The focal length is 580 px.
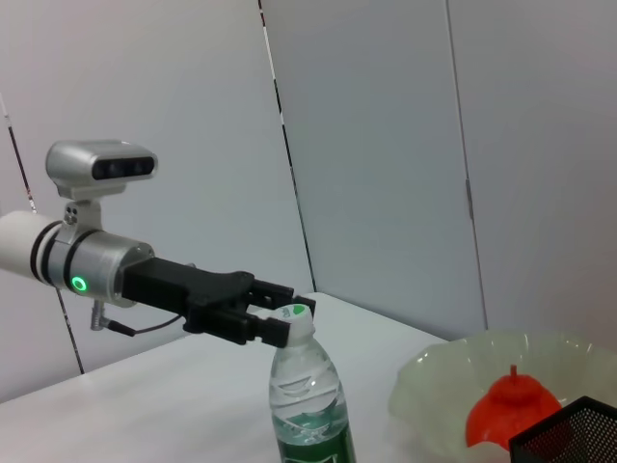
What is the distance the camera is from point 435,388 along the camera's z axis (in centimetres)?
58.8

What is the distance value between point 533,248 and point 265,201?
0.506 meters

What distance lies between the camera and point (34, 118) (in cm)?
82.4

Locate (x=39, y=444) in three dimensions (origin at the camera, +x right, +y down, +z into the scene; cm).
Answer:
(-32.3, 24.8, 69.1)

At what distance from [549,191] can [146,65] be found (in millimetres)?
613

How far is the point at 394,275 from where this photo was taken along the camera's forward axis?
846 millimetres

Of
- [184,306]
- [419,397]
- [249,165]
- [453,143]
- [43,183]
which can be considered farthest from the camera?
[249,165]

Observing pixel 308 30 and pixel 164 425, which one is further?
pixel 308 30

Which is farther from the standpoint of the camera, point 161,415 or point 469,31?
point 161,415

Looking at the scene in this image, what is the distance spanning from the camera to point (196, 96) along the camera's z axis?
0.929 meters

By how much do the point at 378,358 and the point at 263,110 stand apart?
466 mm

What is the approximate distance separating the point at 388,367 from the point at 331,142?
353mm

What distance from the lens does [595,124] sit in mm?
520

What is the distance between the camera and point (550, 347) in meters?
0.596

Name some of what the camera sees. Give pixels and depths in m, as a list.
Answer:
- bottle (308, 400): 0.442 m

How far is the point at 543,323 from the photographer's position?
633 millimetres

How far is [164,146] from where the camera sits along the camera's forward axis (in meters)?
0.914

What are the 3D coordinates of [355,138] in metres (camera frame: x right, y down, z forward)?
(0.058, -0.135, 0.834)
